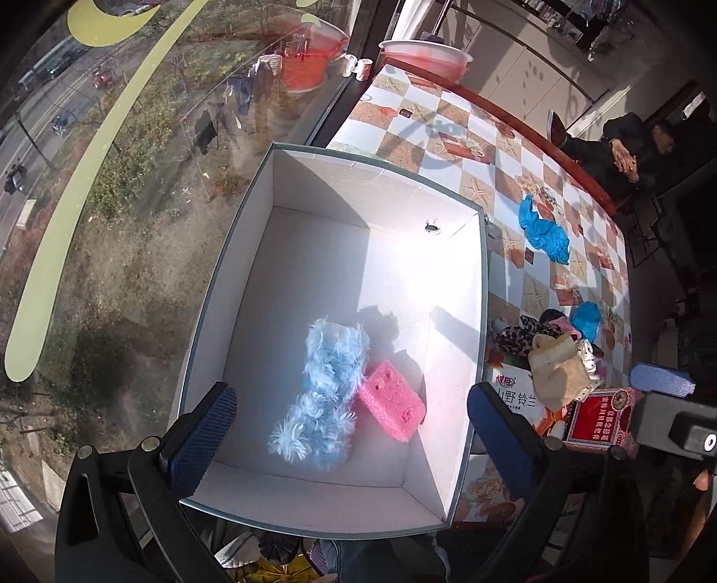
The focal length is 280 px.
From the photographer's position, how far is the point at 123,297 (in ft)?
2.374

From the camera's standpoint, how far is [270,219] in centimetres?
28.3

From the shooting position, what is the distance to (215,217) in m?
0.848

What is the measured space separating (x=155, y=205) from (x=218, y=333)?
3.178ft

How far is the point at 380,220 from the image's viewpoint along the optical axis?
0.293m

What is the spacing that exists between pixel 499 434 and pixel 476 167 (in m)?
0.441

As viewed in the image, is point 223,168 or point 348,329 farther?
point 223,168

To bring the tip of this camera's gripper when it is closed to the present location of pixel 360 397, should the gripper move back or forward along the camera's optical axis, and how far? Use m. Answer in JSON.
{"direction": "forward", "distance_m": 0.124}

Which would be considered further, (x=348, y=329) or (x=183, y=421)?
(x=348, y=329)

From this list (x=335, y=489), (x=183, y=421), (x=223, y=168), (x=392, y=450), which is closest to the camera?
(x=183, y=421)

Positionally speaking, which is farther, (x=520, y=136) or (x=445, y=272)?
(x=520, y=136)

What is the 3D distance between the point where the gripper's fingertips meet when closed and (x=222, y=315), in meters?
0.126

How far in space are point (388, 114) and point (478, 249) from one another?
0.996 ft

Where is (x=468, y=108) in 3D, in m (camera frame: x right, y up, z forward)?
(0.242, 0.407, 0.422)

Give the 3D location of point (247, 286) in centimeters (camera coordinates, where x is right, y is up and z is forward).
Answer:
(-10.4, 1.9, 26.1)

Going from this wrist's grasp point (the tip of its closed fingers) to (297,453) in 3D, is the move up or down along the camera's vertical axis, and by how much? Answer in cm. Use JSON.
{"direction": "down", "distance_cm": 8.7}

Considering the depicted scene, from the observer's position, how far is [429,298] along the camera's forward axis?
0.302 meters

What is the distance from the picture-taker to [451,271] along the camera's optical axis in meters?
0.272

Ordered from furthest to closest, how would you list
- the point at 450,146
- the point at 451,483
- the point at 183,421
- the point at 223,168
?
1. the point at 223,168
2. the point at 450,146
3. the point at 451,483
4. the point at 183,421

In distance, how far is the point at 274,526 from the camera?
133 millimetres

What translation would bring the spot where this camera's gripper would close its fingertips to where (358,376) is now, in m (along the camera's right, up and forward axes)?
(0.006, -0.026, 0.103)

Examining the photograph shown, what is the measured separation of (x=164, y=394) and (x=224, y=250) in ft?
2.746

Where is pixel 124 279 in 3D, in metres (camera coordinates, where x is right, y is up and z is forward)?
(-0.812, 0.095, 0.732)

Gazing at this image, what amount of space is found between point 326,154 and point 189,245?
31.81 inches

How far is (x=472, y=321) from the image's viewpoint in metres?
0.213

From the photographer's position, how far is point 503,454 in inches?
2.73

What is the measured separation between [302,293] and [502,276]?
0.267 metres
